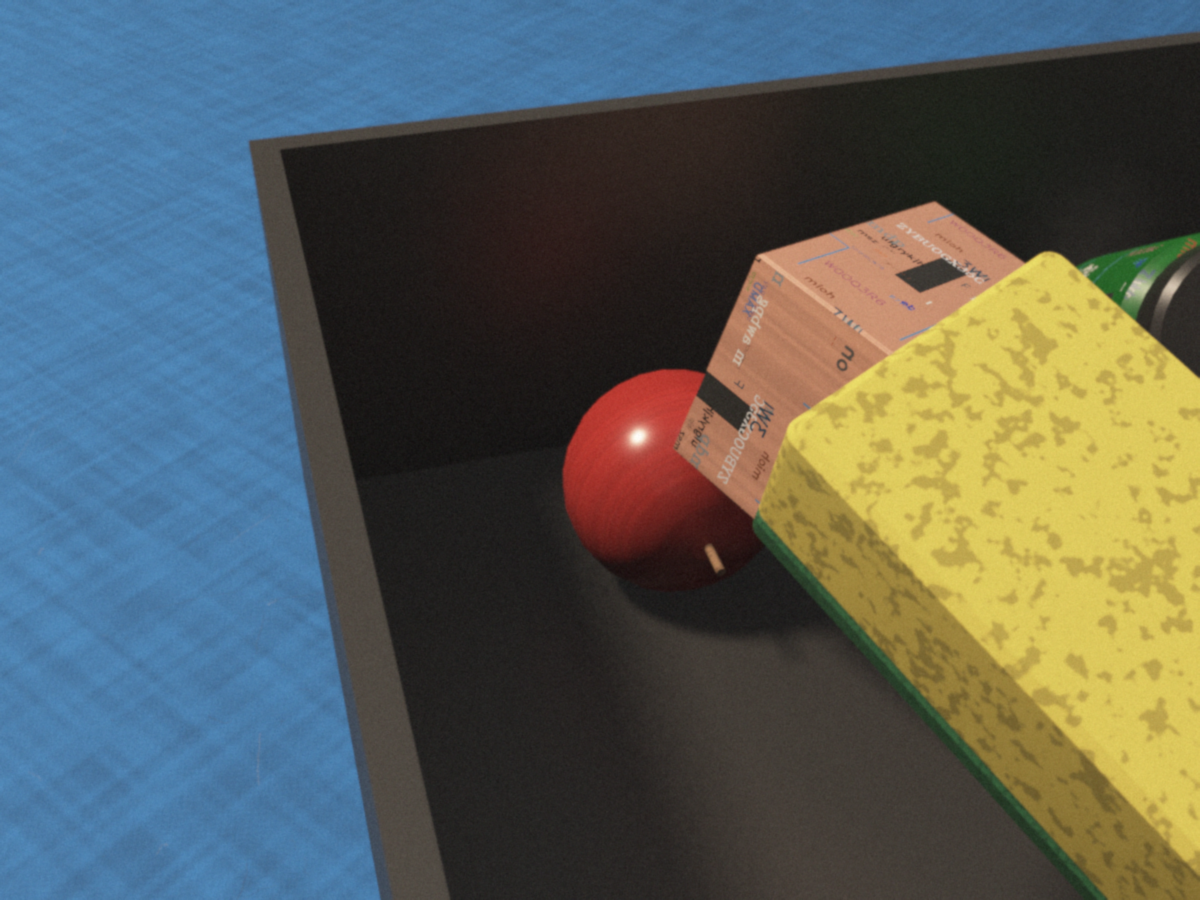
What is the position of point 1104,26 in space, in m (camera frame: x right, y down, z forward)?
(0.275, -0.231, 0.762)

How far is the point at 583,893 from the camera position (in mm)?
329

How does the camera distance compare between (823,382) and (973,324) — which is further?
(823,382)

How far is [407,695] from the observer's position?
378mm

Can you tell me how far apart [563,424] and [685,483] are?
9.8 centimetres

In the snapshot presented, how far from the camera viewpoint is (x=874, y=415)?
0.793 feet

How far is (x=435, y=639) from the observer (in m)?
0.394

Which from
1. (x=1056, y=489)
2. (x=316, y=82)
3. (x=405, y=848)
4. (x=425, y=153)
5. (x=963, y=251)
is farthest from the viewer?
(x=316, y=82)

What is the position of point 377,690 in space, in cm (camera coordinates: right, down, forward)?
(-3.6, 3.9, 22.4)

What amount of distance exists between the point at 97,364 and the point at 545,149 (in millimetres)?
206

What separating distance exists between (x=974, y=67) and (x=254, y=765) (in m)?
0.288

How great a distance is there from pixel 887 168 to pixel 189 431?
9.67 inches

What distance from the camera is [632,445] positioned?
1.222 feet

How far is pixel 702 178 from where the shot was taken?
1.366 feet

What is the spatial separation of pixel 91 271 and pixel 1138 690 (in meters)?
0.455

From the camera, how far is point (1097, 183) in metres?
0.459

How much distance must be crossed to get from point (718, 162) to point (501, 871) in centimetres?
21.1

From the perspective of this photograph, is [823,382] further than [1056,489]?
Yes

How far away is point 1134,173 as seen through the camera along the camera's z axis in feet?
1.511

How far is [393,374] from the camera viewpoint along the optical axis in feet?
1.405

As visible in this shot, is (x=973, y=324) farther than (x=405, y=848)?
Yes

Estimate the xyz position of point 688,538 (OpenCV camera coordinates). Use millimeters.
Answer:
(24, 24, 374)

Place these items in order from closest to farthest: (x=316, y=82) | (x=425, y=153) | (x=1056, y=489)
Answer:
1. (x=1056, y=489)
2. (x=425, y=153)
3. (x=316, y=82)
